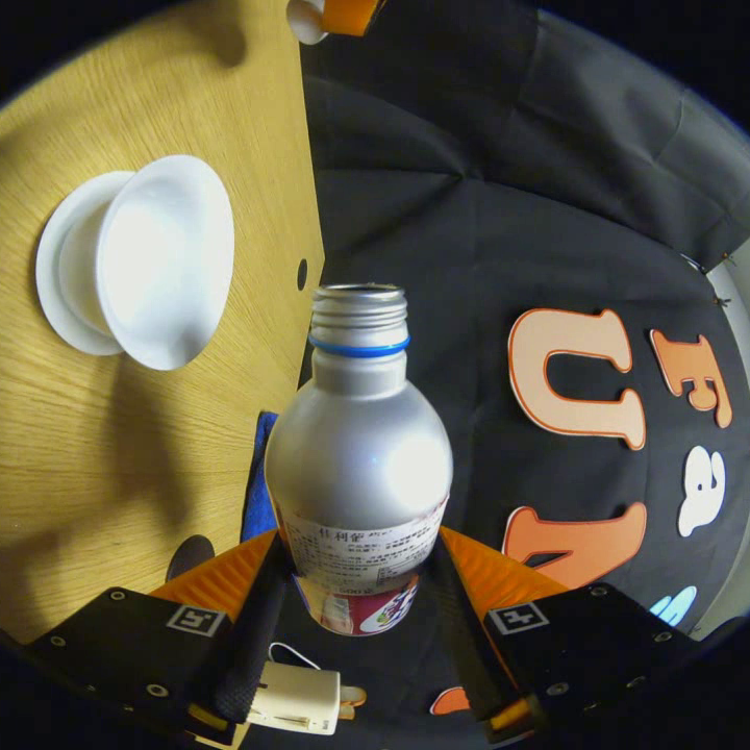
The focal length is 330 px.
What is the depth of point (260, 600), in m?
0.08
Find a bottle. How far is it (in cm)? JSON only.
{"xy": [357, 465], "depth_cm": 8.2}
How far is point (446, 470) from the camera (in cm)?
9.5
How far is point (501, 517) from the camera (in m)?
0.46
